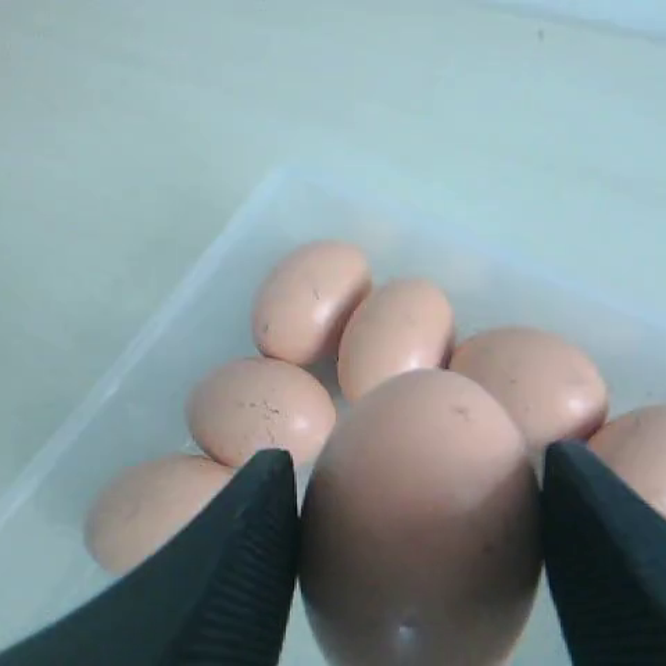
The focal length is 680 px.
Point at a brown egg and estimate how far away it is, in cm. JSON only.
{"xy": [421, 555], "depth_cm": 9.9}
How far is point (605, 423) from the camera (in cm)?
22.4
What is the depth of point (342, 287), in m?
0.268
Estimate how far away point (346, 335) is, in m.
0.253
